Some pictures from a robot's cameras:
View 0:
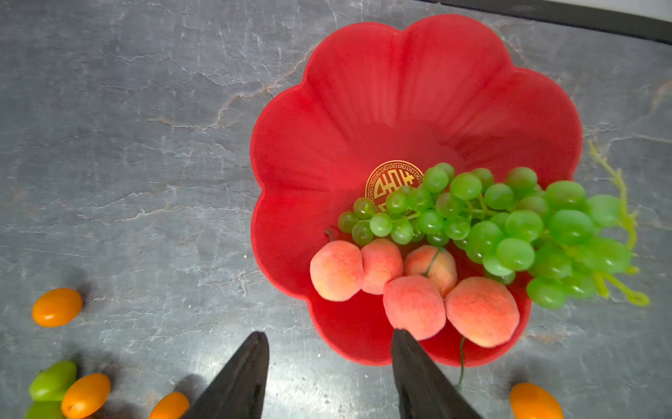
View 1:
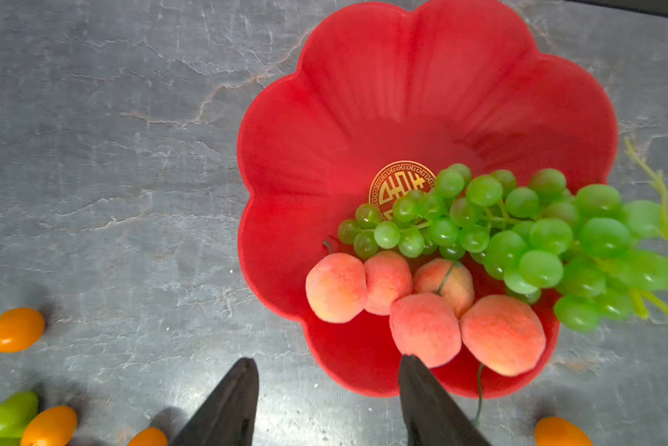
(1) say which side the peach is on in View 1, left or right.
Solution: right
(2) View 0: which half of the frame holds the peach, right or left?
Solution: right
